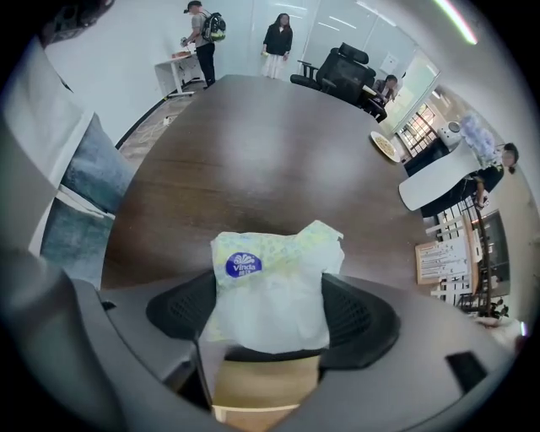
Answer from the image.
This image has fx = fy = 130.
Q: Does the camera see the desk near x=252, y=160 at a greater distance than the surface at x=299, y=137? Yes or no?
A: no
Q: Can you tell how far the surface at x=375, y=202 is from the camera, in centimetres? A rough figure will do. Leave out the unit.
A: 24
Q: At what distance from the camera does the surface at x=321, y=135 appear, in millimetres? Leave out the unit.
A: 295
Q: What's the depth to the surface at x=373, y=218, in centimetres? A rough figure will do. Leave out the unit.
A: 22
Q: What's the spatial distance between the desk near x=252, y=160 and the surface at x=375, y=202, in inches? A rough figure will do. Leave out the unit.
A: 11
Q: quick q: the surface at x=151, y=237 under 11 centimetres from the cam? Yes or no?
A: no
